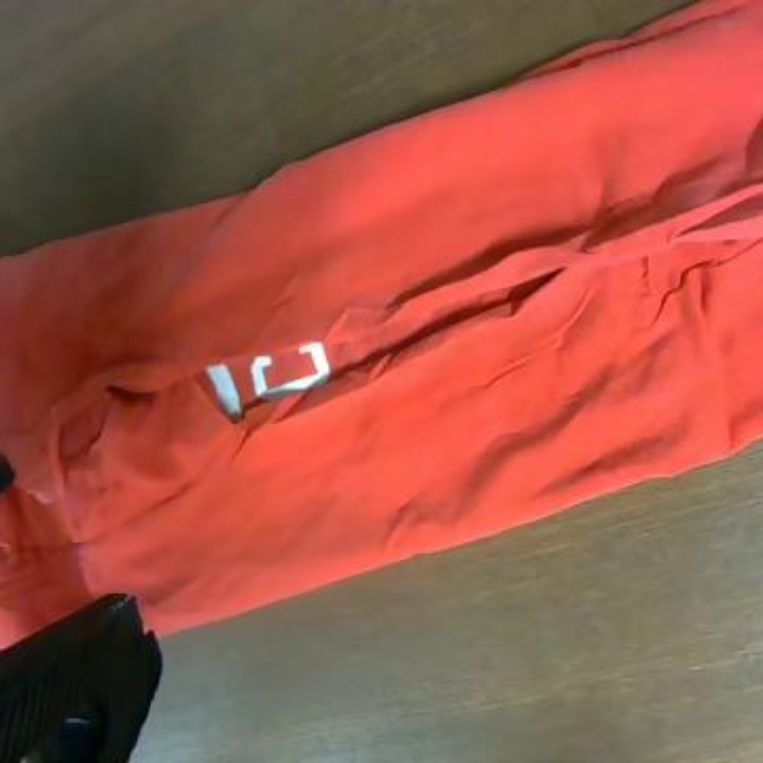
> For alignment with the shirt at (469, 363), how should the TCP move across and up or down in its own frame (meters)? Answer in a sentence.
To line the gripper up with the shirt at (469, 363) in its own frame, it should move 0.002 metres right and 0.079 metres down.
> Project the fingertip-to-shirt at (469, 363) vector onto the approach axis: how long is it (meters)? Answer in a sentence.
The remaining forward travel before the fingers are even with the shirt at (469, 363) is 0.277 metres.
